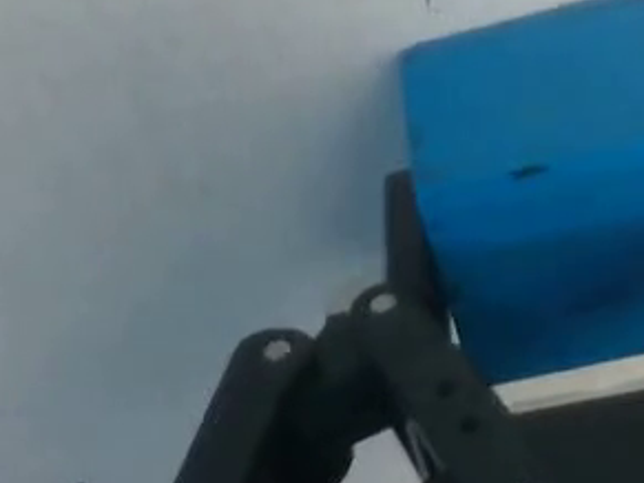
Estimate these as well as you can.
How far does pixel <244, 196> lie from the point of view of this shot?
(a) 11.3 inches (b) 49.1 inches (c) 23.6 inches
a
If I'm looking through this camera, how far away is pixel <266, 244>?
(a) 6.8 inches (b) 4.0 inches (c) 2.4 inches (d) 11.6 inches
d
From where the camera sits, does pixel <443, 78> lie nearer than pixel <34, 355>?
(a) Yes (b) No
a
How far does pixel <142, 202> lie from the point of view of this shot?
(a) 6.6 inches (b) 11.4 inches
b
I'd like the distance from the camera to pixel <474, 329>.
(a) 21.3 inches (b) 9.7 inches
b
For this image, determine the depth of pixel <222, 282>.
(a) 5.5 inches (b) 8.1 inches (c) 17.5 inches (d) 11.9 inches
d
